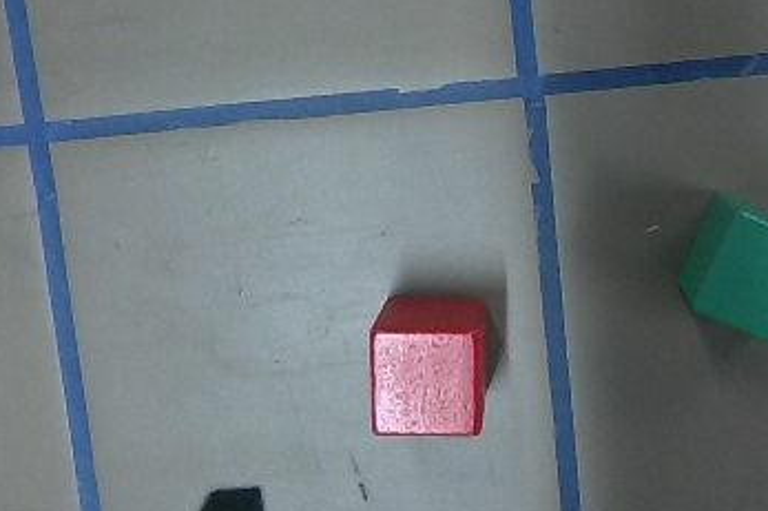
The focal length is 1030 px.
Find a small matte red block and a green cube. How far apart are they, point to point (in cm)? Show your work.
Small matte red block: at (428, 341), depth ≈ 44.9 cm
Green cube: at (758, 275), depth ≈ 44.2 cm
Offset in the image plane ≈ 14.5 cm
Depth offset = 44.9 − 44.2 = 0.7 cm
Straight-line distance = √(offset in the image plane² + depth offset²) = √(14.5² + 0.7²) = 14.5 cm
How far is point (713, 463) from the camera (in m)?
0.507
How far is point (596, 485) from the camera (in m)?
0.510
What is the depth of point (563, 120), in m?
0.488
